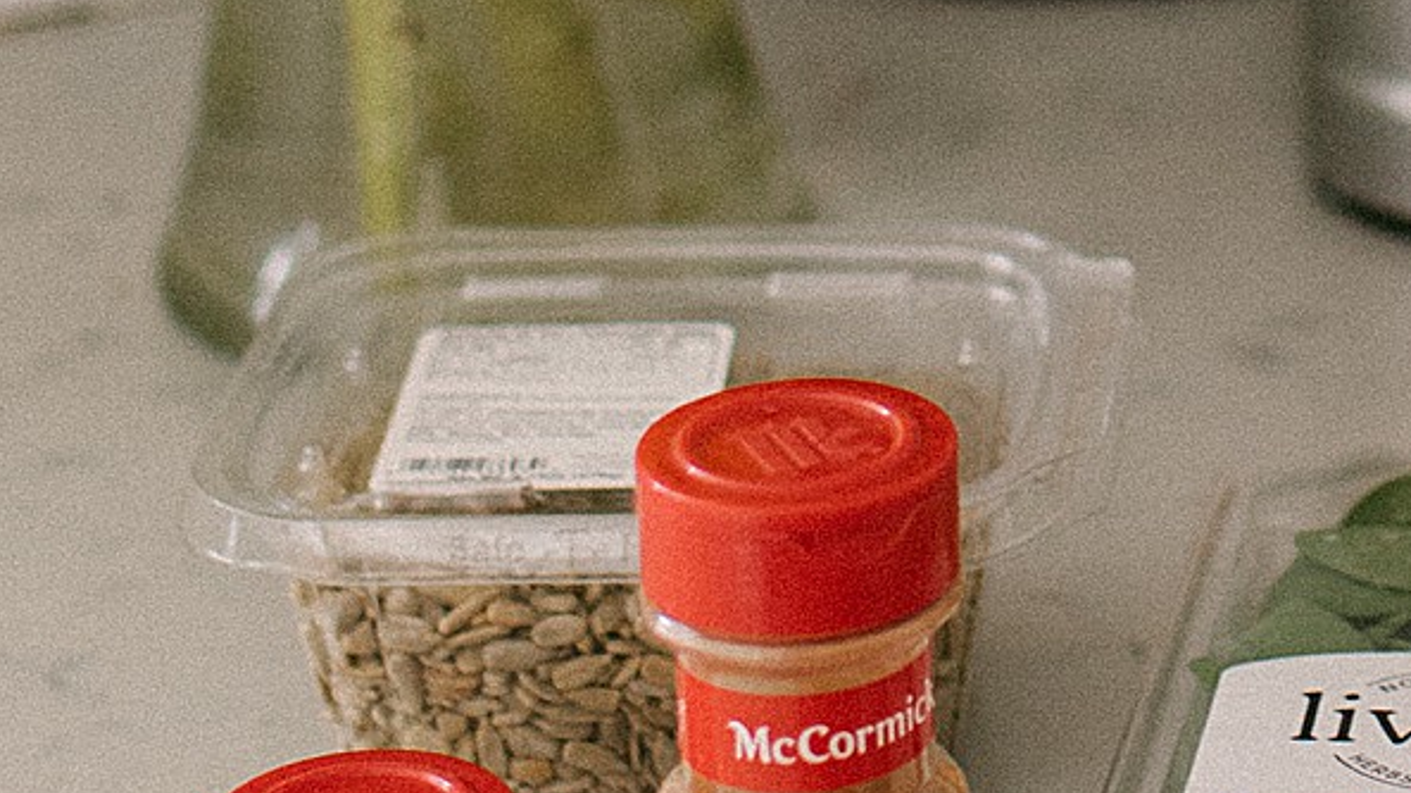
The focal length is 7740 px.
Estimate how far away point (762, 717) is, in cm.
110.1
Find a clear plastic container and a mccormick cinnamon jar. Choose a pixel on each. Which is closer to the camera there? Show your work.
Clear plastic container: at (534, 444), depth ≈ 121.9 cm
Mccormick cinnamon jar: at (798, 772), depth ≈ 110.1 cm
Compare the depths: 110.1 < 121.9
Closer to the camera: mccormick cinnamon jar
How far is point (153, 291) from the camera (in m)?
1.43
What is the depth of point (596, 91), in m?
1.38
